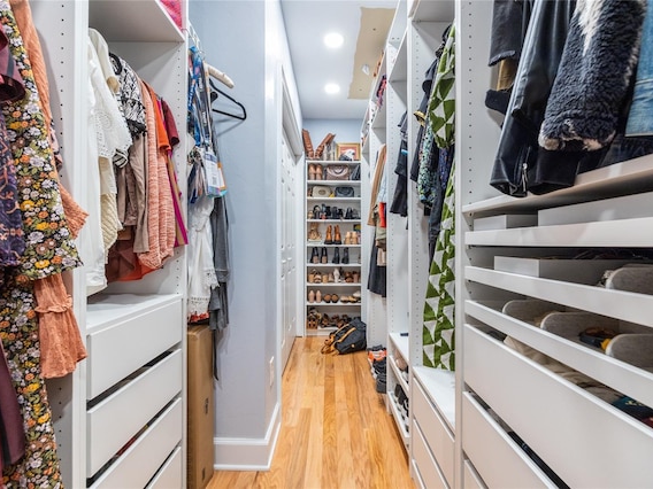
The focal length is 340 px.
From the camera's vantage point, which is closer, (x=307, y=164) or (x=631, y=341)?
(x=631, y=341)

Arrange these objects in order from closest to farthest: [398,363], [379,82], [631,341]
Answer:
[631,341], [398,363], [379,82]

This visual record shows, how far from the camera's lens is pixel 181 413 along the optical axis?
1280 millimetres

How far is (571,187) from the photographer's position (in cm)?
58

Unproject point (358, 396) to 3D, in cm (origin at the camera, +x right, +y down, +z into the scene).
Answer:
(23, 108, 244)

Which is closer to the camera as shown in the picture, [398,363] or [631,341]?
[631,341]

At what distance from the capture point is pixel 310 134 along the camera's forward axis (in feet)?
14.7

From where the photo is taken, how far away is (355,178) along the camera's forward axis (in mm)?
4181

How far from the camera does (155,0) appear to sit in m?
1.05

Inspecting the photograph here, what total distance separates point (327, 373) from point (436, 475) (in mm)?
1765

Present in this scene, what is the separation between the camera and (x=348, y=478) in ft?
5.19

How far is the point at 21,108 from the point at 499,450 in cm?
116

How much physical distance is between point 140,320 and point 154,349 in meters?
0.14

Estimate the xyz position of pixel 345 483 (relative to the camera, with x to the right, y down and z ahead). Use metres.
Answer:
(0.09, 1.08, 1.54)

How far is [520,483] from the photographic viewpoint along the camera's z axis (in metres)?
0.67

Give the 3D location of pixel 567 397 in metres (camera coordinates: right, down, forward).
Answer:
(0.38, 0.24, 0.54)

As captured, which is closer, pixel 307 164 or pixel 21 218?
pixel 21 218

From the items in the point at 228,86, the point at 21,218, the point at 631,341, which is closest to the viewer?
the point at 631,341

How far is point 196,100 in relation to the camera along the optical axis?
4.66 feet

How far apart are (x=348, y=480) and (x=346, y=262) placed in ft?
9.05

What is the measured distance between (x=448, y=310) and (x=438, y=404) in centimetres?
33

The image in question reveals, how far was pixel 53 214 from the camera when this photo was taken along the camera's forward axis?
619 mm

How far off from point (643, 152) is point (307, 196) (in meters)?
3.81
